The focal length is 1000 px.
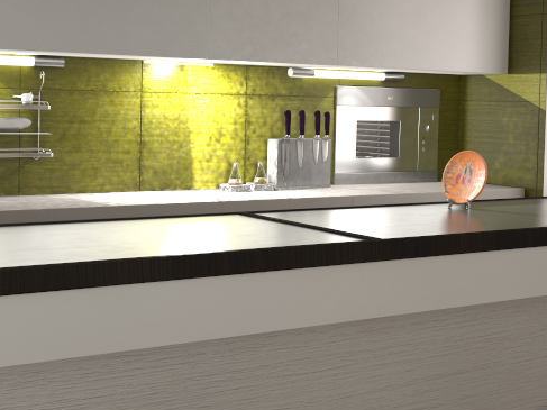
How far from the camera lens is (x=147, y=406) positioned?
2404 millimetres

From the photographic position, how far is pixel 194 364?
97.2 inches

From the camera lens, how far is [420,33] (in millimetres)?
4493

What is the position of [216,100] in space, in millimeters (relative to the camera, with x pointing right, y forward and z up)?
(-249, 4301, 454)

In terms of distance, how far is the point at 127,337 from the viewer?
2.12m

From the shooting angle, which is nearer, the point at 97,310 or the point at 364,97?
the point at 97,310

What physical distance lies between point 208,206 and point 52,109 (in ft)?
2.40

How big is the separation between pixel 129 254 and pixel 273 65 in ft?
7.70

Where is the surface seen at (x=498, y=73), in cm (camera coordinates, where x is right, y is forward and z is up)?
(108, 480, 64)

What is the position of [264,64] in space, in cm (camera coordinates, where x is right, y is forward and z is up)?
(-4, 429, 61)

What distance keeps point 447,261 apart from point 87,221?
98 cm

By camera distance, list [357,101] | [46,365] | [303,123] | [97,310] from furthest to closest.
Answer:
[357,101], [303,123], [46,365], [97,310]

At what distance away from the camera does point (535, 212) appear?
327 cm

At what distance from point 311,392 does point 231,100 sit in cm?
194

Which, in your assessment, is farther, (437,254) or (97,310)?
(437,254)

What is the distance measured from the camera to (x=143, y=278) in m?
2.12

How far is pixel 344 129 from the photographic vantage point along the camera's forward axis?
185 inches

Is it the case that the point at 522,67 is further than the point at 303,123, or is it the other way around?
the point at 522,67

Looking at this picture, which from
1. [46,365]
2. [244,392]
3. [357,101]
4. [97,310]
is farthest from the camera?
[357,101]

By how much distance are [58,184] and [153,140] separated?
452mm

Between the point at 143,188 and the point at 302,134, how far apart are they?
755mm

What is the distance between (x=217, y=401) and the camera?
252 cm

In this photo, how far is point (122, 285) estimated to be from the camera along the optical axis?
210 centimetres
